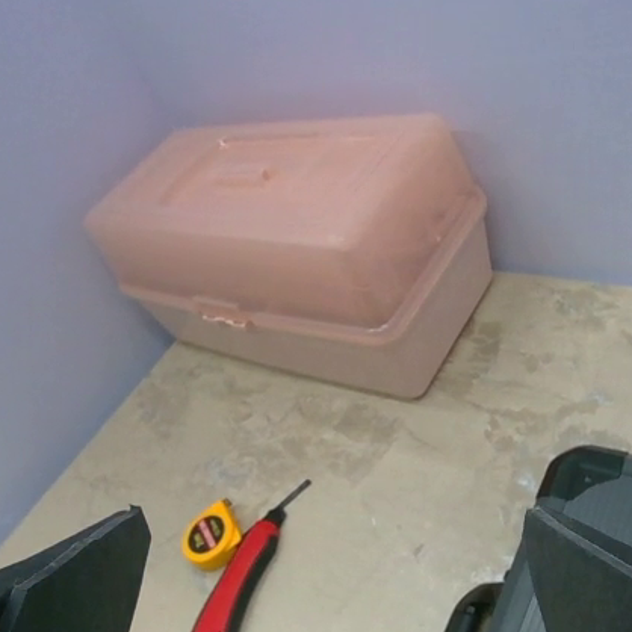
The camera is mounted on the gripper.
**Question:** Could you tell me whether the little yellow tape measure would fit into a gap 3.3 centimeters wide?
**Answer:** Nope

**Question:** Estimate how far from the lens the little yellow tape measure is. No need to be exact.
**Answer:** 62 centimeters

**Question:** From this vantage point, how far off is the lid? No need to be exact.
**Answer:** 59 centimeters

